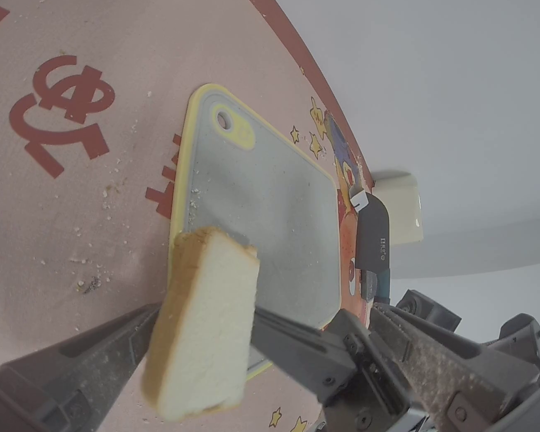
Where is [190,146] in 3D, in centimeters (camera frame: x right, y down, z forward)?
(-4.4, -3.8, 11.1)

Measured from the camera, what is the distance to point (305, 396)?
0.646ft

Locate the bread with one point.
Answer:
[204, 325]

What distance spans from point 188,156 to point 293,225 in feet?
0.389

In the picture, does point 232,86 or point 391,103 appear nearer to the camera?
point 232,86

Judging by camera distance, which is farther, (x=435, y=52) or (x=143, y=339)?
(x=435, y=52)

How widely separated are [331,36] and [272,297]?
43.2cm

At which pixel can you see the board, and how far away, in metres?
(262, 187), 0.165 metres

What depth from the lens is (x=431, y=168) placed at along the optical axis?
656 mm

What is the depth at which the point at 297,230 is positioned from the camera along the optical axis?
0.206m

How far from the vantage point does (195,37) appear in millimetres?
119

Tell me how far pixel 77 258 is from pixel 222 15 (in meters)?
0.219

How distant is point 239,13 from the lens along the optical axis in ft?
0.552

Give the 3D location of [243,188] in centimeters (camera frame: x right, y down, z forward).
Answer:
(-1.8, -1.9, 14.6)

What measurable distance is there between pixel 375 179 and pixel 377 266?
20.21 inches

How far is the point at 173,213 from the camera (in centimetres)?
10.1

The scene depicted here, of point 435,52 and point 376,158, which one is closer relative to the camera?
point 435,52

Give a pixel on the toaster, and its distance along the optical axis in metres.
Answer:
(398, 204), 0.679 metres

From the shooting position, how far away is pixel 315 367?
0.100 meters

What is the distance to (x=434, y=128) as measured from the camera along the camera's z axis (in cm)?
48.1
